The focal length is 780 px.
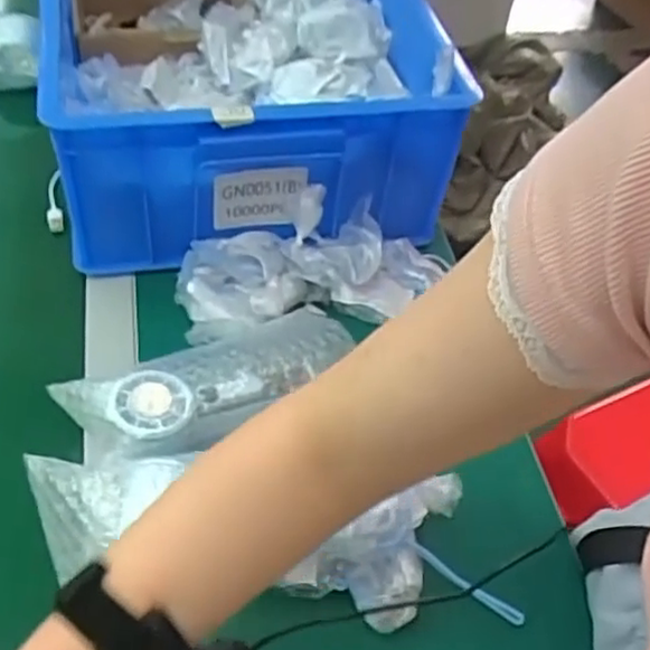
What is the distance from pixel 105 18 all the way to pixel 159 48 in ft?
0.369

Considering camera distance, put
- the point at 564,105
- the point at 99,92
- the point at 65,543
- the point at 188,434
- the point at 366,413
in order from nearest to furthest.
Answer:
the point at 366,413, the point at 65,543, the point at 188,434, the point at 99,92, the point at 564,105

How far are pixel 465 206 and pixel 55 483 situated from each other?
57.73 inches

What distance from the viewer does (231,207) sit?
2.154 ft

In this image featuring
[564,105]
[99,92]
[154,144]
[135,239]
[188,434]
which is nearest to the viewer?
[188,434]

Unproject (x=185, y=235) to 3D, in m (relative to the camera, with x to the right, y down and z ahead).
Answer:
(-0.120, -0.077, 0.663)

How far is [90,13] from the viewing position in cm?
88.8

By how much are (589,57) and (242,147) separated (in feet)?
7.577

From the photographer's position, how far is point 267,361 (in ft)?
1.840

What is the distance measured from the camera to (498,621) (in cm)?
53.4

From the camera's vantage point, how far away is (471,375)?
0.921ft

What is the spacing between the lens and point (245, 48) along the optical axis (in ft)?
2.511

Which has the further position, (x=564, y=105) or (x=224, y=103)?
(x=564, y=105)

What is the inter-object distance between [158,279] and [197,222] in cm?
6.7

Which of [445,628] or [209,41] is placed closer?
[445,628]

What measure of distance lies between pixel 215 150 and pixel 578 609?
0.425m

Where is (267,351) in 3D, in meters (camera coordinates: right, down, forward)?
(-0.042, 0.020, 0.566)

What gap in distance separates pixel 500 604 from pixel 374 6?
573 millimetres

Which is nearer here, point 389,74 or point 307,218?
point 307,218

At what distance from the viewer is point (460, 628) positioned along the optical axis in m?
0.531

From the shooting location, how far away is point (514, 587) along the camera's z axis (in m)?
0.540

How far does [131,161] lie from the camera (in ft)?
1.924

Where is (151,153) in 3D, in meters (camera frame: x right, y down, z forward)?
(-0.131, -0.129, 0.585)
